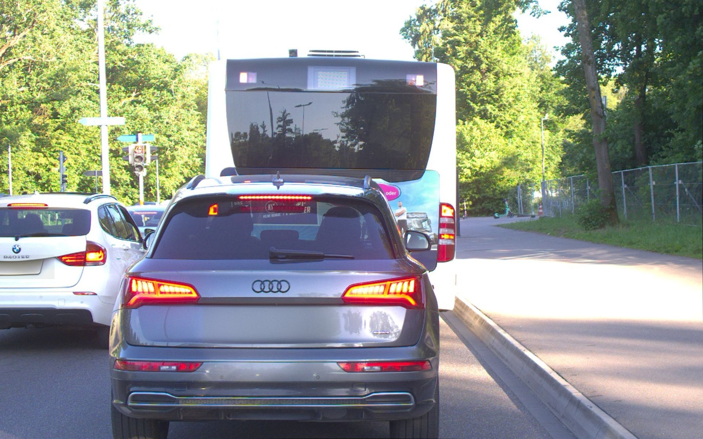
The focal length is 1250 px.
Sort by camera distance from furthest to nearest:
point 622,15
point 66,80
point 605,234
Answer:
point 66,80 > point 622,15 > point 605,234

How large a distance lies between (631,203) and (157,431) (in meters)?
40.9

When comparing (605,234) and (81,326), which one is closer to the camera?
(81,326)

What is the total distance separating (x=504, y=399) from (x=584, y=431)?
1509 millimetres

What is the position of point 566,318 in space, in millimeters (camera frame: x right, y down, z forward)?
(2370, 1119, 13651)

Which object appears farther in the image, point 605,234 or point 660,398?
point 605,234

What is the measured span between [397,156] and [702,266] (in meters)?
10.8

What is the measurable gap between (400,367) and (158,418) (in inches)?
50.7

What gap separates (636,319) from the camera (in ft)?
43.5

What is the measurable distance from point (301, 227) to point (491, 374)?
15.0ft

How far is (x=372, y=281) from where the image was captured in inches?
258

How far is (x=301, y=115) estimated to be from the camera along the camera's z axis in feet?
40.4

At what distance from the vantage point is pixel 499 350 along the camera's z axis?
12.5 m

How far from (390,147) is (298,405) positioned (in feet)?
20.2

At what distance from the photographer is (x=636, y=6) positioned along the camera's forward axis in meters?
44.4

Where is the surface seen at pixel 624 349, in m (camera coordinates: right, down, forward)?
(2.37, 1.15, 10.79)

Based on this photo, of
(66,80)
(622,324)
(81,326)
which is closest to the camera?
(81,326)

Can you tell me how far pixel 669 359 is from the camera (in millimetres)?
10198

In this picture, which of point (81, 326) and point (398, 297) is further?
point (81, 326)

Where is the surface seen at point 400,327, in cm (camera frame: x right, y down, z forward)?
(27, 59, 660)

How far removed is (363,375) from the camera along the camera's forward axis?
21.6 feet

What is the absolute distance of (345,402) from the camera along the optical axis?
6493 millimetres

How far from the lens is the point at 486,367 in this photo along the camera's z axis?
11.3 meters
